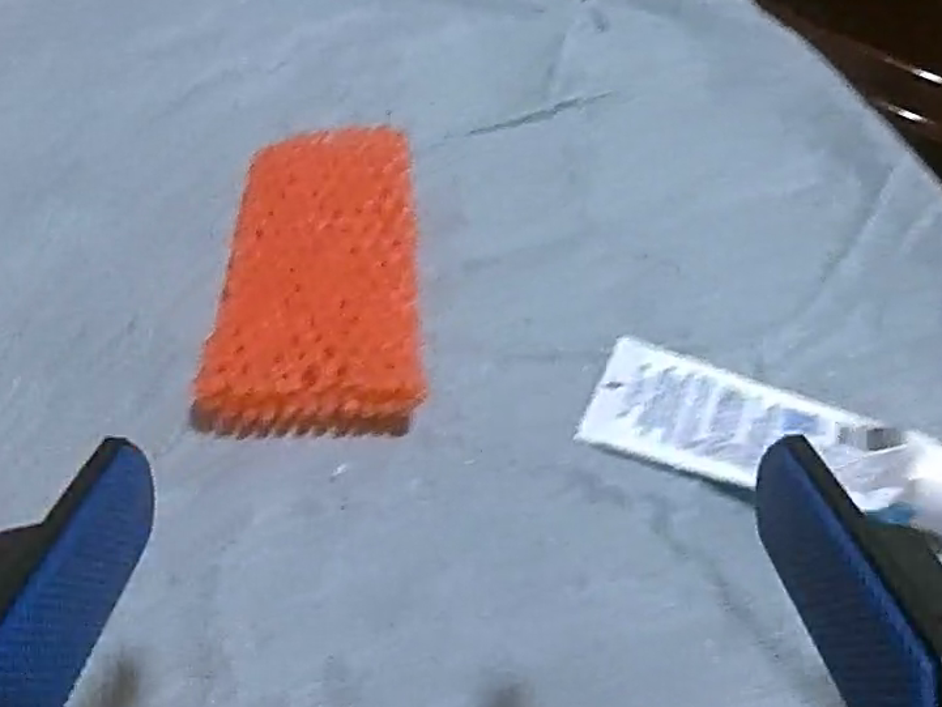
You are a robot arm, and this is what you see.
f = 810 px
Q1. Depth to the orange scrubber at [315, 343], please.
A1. Close to 24.4 cm.

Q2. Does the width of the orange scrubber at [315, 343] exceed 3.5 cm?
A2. yep

